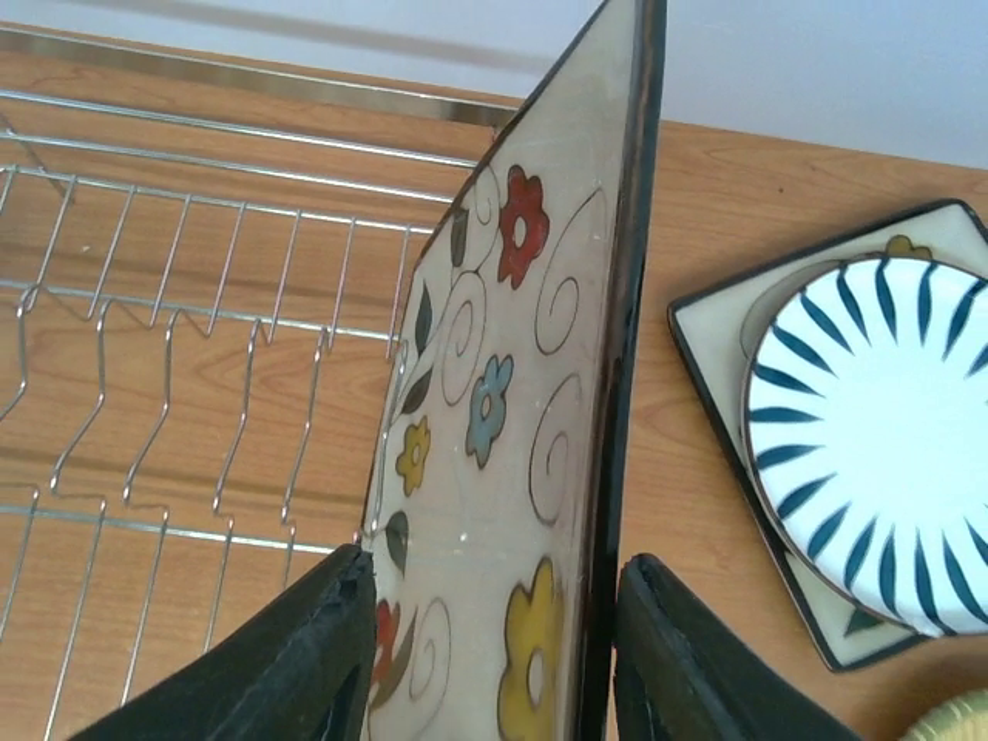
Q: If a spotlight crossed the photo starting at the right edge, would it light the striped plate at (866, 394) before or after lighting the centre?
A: Before.
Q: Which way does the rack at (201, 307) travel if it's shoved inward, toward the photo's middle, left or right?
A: Right.
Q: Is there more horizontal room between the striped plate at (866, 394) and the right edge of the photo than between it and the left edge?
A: No.
